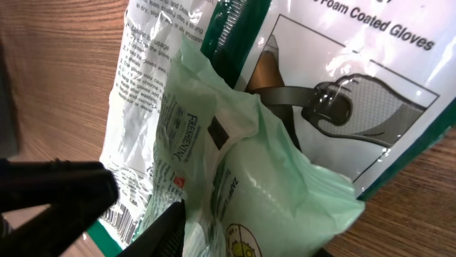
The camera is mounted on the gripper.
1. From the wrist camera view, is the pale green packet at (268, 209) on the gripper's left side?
no
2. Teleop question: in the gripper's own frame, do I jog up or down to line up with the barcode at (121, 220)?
down
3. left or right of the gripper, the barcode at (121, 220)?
left
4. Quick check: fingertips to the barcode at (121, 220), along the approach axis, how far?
about 61 millimeters
